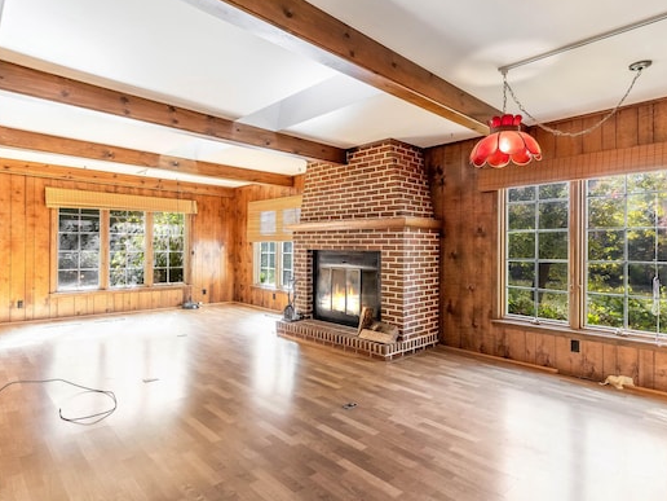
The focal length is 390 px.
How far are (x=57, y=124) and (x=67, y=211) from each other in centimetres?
311

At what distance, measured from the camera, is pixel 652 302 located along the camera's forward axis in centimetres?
365

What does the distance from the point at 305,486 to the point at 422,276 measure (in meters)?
3.19

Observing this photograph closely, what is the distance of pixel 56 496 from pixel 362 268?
3.76 meters

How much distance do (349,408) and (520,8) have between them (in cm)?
287

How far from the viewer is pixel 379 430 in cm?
271

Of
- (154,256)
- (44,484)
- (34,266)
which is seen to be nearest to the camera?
(44,484)

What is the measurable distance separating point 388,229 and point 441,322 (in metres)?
1.45

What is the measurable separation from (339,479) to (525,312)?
3.22 metres

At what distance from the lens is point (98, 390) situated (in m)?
3.38

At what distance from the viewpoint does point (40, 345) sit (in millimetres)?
4858

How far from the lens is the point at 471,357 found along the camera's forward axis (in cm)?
460

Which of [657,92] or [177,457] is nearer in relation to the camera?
[177,457]

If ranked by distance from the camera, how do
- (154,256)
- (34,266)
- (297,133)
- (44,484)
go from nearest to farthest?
(44,484) < (297,133) < (34,266) < (154,256)

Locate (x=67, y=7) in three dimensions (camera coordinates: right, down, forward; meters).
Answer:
(-1.48, -1.35, 2.15)

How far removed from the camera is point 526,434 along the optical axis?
2.70 metres

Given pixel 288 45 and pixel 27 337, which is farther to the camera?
pixel 27 337

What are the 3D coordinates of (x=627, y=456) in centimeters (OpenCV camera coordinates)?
(182, 127, 243)

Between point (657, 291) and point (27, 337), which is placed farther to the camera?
point (27, 337)

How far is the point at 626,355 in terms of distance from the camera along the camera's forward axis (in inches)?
146

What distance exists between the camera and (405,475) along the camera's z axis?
2162 millimetres

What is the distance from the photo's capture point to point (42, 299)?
6.51 m

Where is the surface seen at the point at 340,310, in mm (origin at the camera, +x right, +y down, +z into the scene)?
(92, 819, 5319)
